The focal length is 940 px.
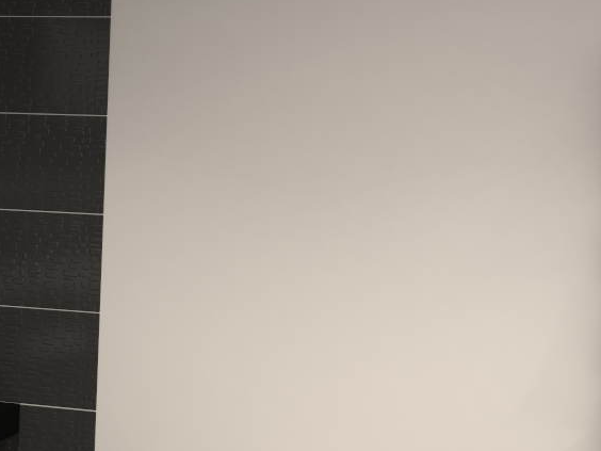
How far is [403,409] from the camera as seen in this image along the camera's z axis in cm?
252

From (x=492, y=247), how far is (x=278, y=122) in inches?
26.3

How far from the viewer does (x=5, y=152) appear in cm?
276

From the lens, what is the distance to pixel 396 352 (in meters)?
2.52

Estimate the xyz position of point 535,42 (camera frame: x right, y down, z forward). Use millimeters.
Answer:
(606, -473, 2403)

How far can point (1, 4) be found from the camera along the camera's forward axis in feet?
9.02

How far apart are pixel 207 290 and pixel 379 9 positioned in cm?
90

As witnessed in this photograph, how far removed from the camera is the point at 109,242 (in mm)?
2702

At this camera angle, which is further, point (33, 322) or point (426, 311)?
point (33, 322)

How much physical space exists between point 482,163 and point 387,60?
373 mm

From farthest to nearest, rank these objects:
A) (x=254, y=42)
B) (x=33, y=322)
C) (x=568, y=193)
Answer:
(x=33, y=322)
(x=254, y=42)
(x=568, y=193)

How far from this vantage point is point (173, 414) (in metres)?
2.68

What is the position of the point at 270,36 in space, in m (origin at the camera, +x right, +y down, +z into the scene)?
(-0.08, -0.52, 2.57)

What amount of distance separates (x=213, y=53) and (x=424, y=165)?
2.17 ft

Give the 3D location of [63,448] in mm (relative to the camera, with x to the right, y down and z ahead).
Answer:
(-679, 637, 2753)

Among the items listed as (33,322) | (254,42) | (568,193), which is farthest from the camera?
(33,322)

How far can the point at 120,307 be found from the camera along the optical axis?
2.70 meters

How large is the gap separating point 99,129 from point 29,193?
0.93 ft

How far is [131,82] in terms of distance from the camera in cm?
267

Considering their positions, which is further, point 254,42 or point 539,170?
point 254,42

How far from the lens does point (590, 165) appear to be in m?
2.38

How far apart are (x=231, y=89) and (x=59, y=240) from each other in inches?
26.3

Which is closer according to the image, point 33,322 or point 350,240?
point 350,240
